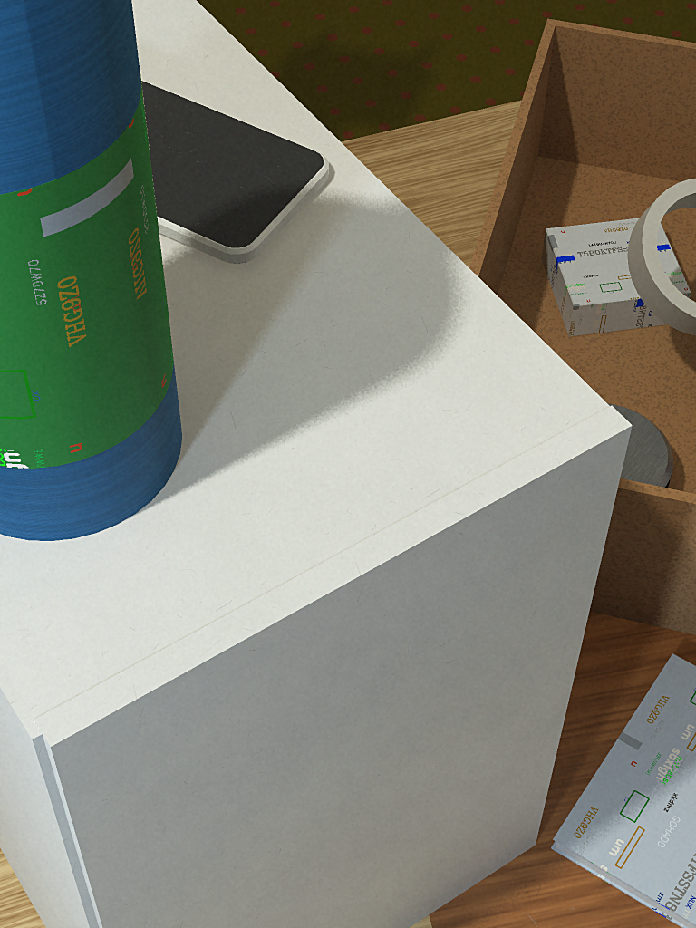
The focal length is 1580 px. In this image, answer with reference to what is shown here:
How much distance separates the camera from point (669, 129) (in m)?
1.139

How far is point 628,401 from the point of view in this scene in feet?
3.401

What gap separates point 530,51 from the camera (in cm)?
227.7

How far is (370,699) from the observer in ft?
1.966

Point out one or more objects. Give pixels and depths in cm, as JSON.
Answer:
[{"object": "box", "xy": [602, 276], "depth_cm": 106.5}]

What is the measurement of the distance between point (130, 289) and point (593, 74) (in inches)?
28.57

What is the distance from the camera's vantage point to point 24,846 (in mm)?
698

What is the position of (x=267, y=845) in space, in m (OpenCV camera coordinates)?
(-0.032, 0.154, 0.636)

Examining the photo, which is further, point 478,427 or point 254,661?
point 478,427

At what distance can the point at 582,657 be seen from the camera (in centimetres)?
91.7

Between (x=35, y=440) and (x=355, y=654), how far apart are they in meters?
0.145

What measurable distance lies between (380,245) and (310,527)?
143 mm

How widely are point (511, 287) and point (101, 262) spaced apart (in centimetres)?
67.7

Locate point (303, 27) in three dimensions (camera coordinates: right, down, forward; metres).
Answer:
(-0.066, -0.639, 2.308)

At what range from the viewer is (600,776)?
856 millimetres

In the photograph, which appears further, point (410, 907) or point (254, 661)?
point (410, 907)

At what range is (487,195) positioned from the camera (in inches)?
45.91

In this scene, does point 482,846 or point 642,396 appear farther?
point 642,396
